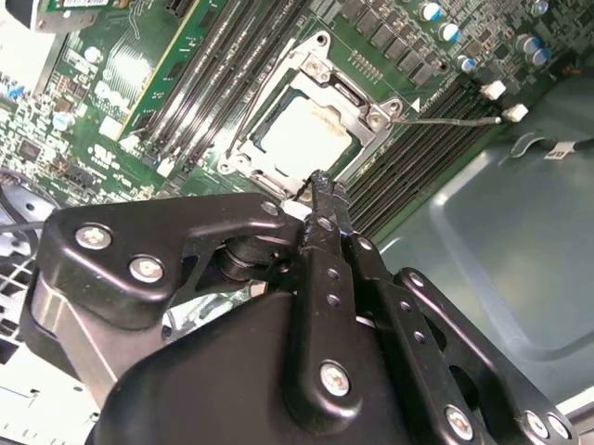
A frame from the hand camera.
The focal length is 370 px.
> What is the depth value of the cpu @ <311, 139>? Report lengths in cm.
21.6 centimeters
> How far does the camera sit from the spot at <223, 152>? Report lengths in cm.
22.7 centimeters
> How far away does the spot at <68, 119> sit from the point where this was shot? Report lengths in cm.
21.6 centimeters
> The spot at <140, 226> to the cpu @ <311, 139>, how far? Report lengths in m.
0.151 meters
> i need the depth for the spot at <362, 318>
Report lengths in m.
0.095 meters
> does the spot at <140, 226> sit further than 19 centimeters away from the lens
no
